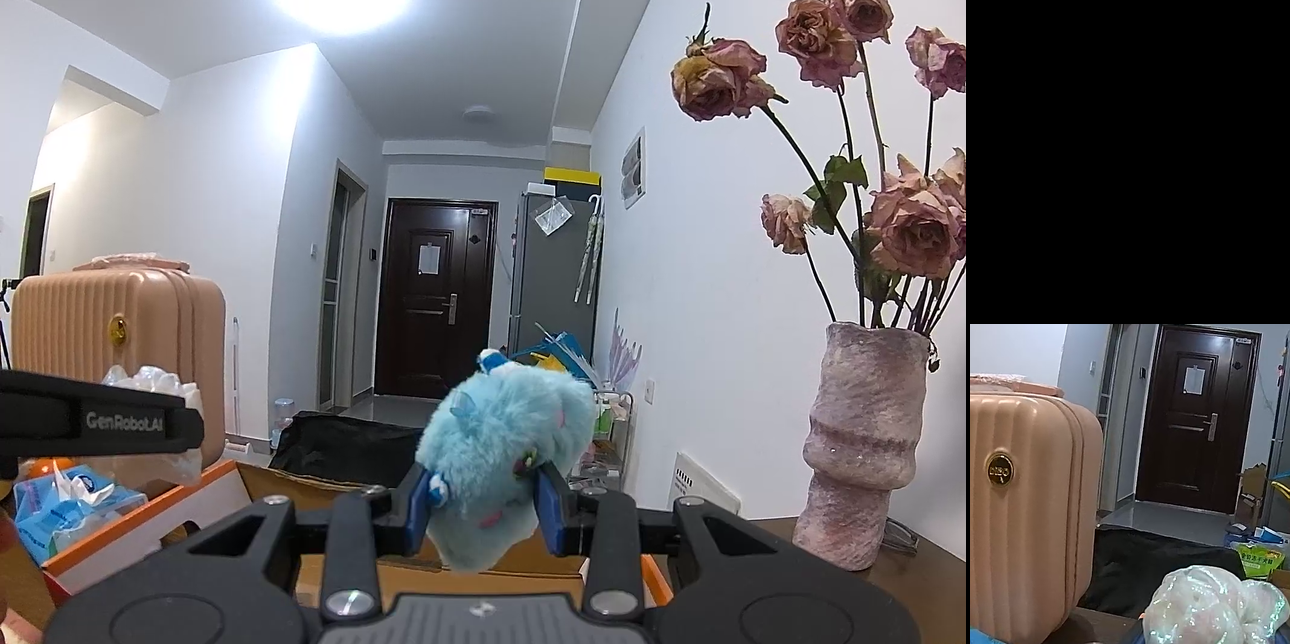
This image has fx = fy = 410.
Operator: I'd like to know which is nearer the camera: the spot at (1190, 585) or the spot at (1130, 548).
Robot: the spot at (1190, 585)
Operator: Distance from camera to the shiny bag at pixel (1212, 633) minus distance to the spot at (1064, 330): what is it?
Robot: roughly -2.40m
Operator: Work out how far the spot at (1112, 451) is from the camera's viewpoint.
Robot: roughly 3.98m
